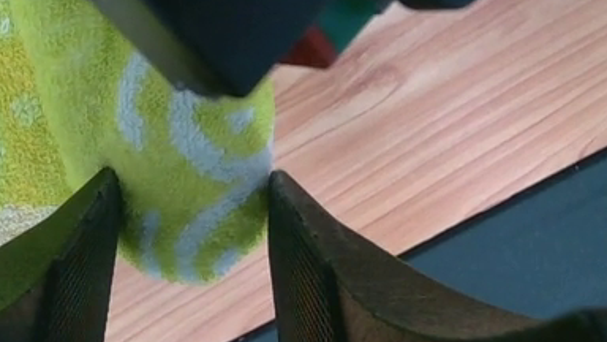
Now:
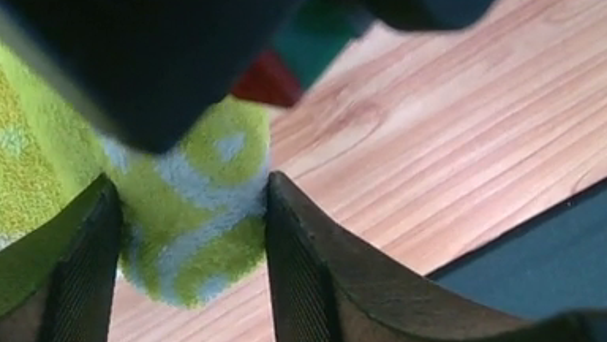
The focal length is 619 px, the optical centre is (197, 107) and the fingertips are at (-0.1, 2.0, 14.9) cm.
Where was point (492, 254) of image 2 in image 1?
[502, 214]
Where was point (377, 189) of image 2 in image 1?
[393, 149]
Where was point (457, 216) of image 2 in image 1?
[470, 177]
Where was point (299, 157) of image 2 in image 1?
[319, 117]
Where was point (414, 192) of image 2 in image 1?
[429, 153]
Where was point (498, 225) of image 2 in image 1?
[509, 187]
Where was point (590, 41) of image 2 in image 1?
[603, 10]
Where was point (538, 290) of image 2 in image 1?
[545, 250]
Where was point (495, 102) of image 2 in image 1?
[509, 67]
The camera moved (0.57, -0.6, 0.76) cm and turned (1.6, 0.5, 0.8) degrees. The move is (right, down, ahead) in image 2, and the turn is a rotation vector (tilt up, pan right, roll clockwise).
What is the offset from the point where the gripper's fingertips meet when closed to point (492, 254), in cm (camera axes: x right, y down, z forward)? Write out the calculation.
Match in image 1: (502, 214)
Lens distortion: small
Without the rotation = (502, 214) rotated by (-1.6, -0.5, -0.8) degrees = (498, 227)
Disparity in y = 227 - 254 = -27 px
Pixels from centre = 227 - 107 = 120 px
Depth = (focal length · move down - pixels from centre · move ahead) / disparity = (619 · (-0.6) - 120 · 0.76) / (-27) = (-371.4 - 91.2) / (-27) = -462.6 / (-27) = 17.1 cm
Right of the camera = (x - centre x) · depth / focal length = (492 - 197) · 17.1 / 619 = 8.1 cm
Down from the camera = (y - centre y) · depth / focal length = (254 - 107) · 17.1 / 619 = 4.1 cm
Offset = (right, down, depth) - fingertips = (8.1, 4.1, 17.1) - (-0.1, 2.0, 14.9) = (8.2, 2.1, 2.2) cm
Between the fingers? no
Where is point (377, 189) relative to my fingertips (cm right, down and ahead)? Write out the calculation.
Match in image 1: (393, 149)
Lens distortion: small
Without the rotation = (393, 149) rotated by (-1.6, -0.5, -0.8) degrees = (388, 164)
Disparity in y = 164 - 189 = -25 px
Pixels from centre = 164 - 107 = 57 px
Depth = (focal length · move down - pixels from centre · move ahead) / disparity = (619 · (-0.6) - 57 · 0.76) / (-25) = (-371.4 - 43.32) / (-25) = -414.72 / (-25) = 16.6 cm
Right of the camera = (x - centre x) · depth / focal length = (377 - 197) · 16.6 / 619 = 4.8 cm
Down from the camera = (y - centre y) · depth / focal length = (189 - 107) · 16.6 / 619 = 2.2 cm
Offset = (right, down, depth) - fingertips = (4.8, 2.2, 16.6) - (-0.1, 2.0, 14.9) = (4.9, 0.2, 1.7) cm
Between the fingers? maybe
